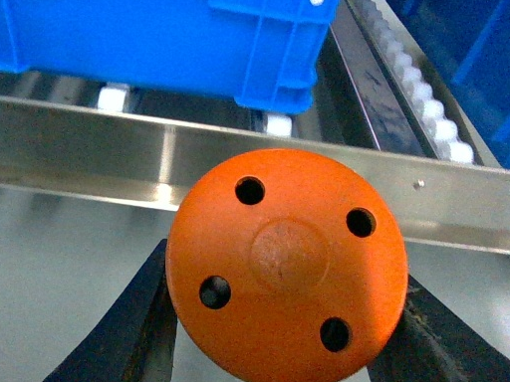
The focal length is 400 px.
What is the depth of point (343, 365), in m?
0.07
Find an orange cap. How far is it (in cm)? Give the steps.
Position in the image: (286, 267)
Opposite edges: (165, 270), (407, 270)
Span in pixels = 407 - 165 = 242 px
Physical span ≈ 4.4 cm
Distance from the camera = focal length · physical span / span in pixels = 400 · 4.4 / 242 = 7.3 cm
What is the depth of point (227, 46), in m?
0.30
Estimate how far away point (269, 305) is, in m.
0.07
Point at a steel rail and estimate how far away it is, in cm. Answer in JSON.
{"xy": [36, 146], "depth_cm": 29.2}
